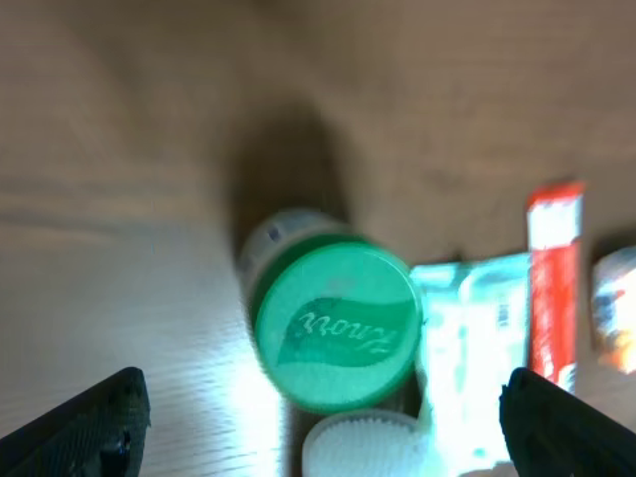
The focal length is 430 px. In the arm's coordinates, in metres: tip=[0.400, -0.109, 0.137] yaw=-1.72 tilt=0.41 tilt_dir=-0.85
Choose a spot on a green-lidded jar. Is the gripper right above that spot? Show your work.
Green-lidded jar: at (330, 293)
Spot straight below the gripper: (275, 309)
Gap right in the picture ≈ 0.019 m
Gap up in the picture ≈ 0.005 m
Picture right, in the arm's axes = (cos(yaw), sin(yaw)) = (cos(-1.72), sin(-1.72)) = (-0.149, -0.989)
Picture up, in the arm's axes = (-sin(yaw), cos(yaw)) = (0.989, -0.149)
Move = gap right × picture right + gap up × picture up = 0.019 × (-0.149, -0.989) + 0.005 × (0.989, -0.149) = (0.002, -0.020) m
Goal = tip + move = (0.400, -0.109) + (0.002, -0.020) = (0.402, -0.129) m
Length of the move = √(0.002² + (-0.020)²) = 0.02010 m
Lined up (within 0.02 m)? 0.02010 ≥ 0.02, so no
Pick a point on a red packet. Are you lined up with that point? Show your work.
Red packet: at (554, 206)
Spot straight below the gripper: (275, 309)
Gap right in the picture ≈ 0.189 m
Gap up in the picture ≈ 0.029 m
Picture right, in the arm's axes = (cos(yaw), sin(yaw)) = (cos(-1.72), sin(-1.72)) = (-0.149, -0.989)
Picture up, in the arm's axes = (-sin(yaw), cos(yaw)) = (0.989, -0.149)
Move = gap right × picture right + gap up × picture up = 0.189 × (-0.149, -0.989) + 0.029 × (0.989, -0.149) = (0.001, -0.191) m
Goal = tip + move = (0.400, -0.109) + (0.001, -0.191) = (0.401, -0.300) m
Length of the move = √(0.001² + (-0.191)²) = 0.191 m
Lined up (within 0.02 m)? 0.191 ≥ 0.02, so no
